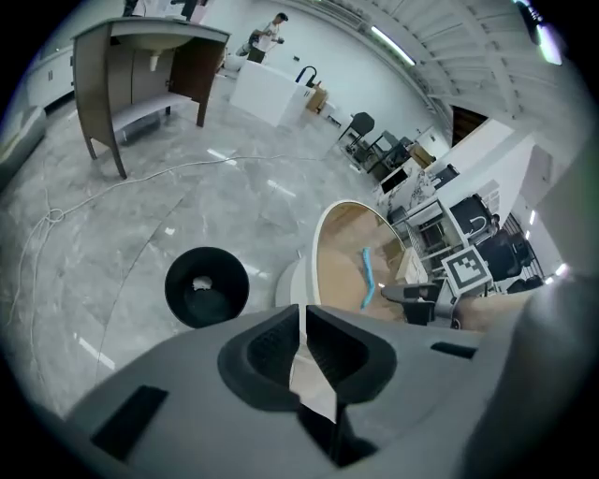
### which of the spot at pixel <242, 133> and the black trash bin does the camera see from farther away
spot at pixel <242, 133>

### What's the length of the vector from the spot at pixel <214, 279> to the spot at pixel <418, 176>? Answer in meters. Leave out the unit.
2.18

